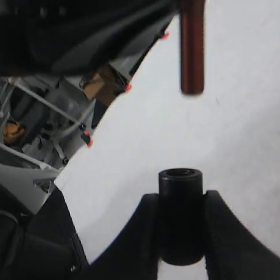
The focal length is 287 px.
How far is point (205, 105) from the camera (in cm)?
42.8
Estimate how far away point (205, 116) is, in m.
0.412
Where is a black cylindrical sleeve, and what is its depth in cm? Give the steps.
Position in the image: (181, 216)
Endpoints: (180, 168), (181, 265)
Apparent size = sqrt((181 - 180)**2 + (265 - 168)**2) = 97 px
Physical size ~ 3.7 cm
Depth = focal length * physical size / apparent size = 287 * 3.7 / 97 = 10.9 cm
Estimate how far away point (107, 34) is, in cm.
12.1
